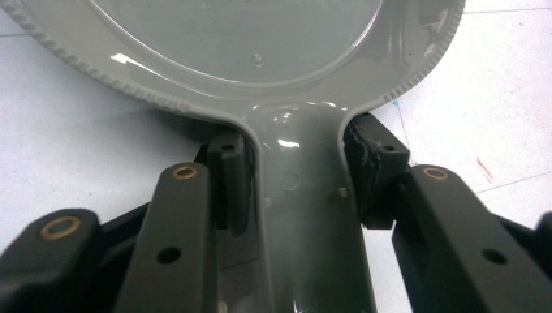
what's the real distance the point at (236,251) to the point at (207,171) 40mm
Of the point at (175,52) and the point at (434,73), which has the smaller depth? The point at (175,52)
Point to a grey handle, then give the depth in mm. (306,215), 89mm
